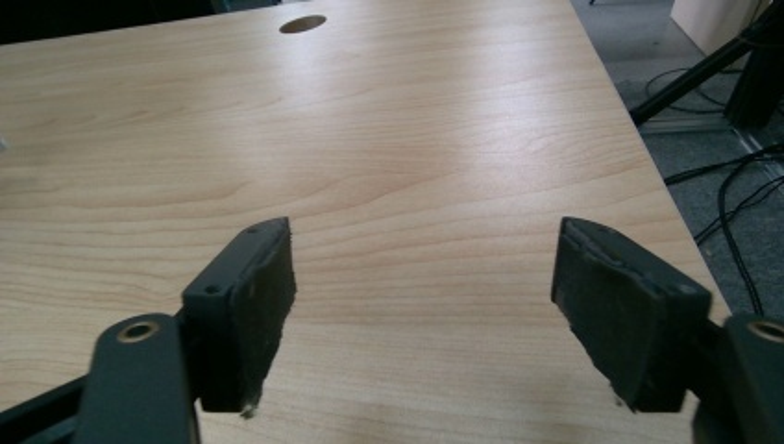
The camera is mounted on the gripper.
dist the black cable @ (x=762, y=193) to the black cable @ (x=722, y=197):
99 mm
